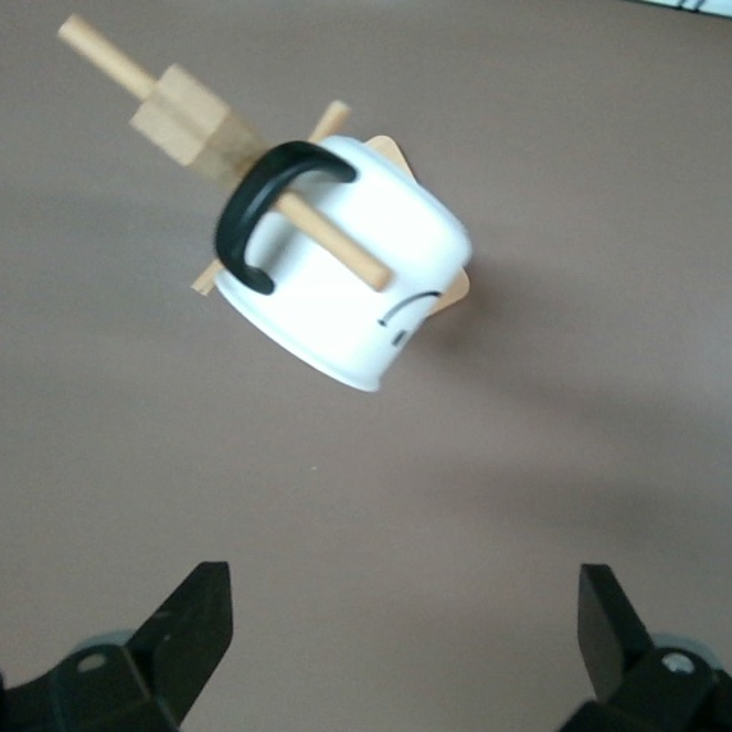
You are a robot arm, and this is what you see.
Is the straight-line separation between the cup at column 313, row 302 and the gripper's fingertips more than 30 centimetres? Nope
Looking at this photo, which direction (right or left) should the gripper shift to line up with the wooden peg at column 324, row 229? left
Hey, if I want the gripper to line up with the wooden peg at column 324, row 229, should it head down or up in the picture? up
